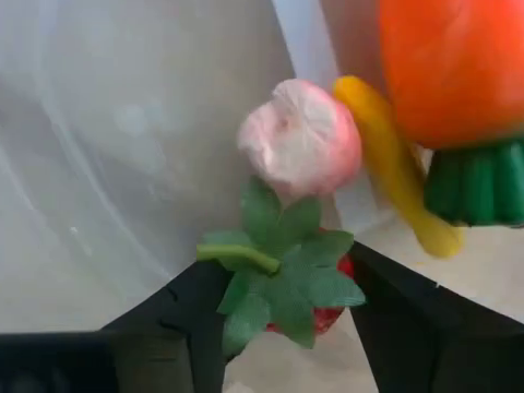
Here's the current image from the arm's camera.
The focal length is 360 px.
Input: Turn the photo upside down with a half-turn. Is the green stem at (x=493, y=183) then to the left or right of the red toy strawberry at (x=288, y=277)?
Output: Left.
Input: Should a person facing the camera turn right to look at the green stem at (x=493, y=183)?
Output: No.
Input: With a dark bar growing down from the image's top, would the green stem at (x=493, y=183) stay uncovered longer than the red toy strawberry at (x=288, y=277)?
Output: No.
